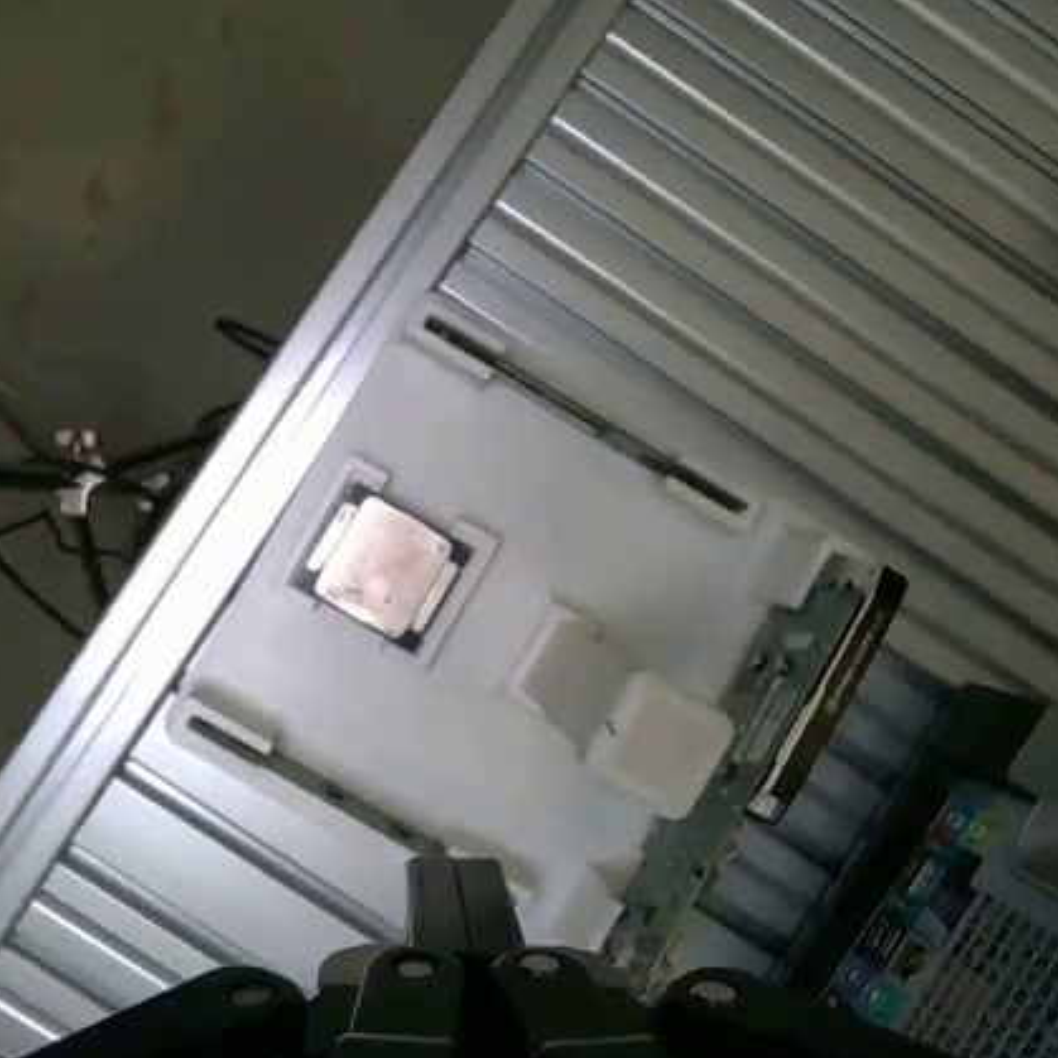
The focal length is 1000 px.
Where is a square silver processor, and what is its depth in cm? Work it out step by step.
Position in the image: (387, 566)
Edges: (323, 532), (441, 601)
Size in pixels = √((441 − 323)² + (601 − 532)²) = 137 px
True size ≈ 5.0 cm
Distance = focal length × true size / size in pixels = 1000 × 5.0 / 137 = 36.5 cm
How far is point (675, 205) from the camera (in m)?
0.391
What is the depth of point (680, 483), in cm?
35.9
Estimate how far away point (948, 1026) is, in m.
0.312
